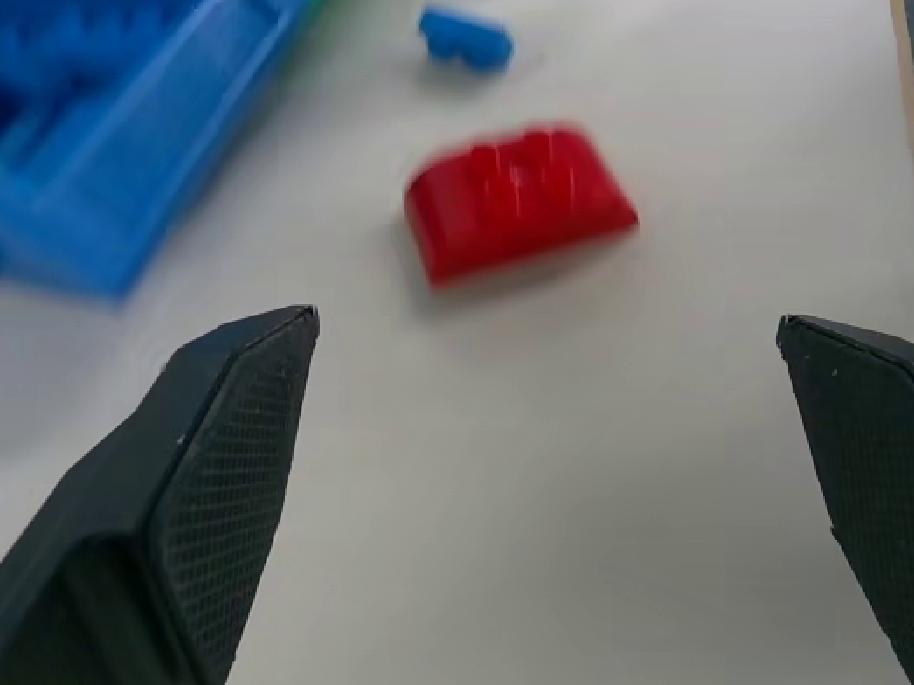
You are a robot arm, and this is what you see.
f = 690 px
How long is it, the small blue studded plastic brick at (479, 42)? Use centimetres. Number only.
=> 3.4
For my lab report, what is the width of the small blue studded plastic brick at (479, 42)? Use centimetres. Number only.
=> 1.5
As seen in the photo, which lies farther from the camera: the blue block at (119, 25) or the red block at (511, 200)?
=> blue block
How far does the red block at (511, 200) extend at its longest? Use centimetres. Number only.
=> 5.7
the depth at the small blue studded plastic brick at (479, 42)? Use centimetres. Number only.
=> 23.8
